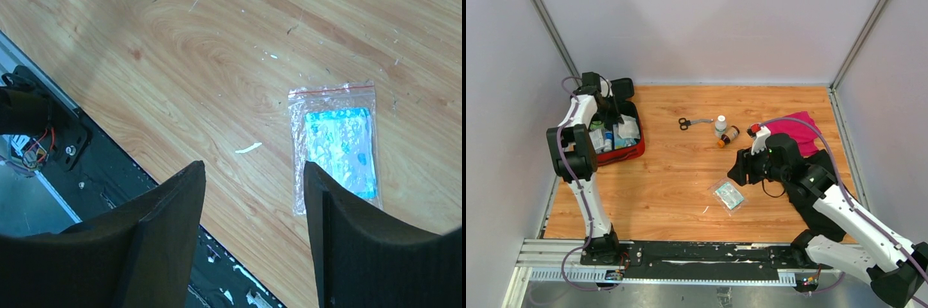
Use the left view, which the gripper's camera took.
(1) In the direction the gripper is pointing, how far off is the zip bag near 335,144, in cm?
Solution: approximately 11.6 cm
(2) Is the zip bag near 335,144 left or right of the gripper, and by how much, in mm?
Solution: 76 mm right
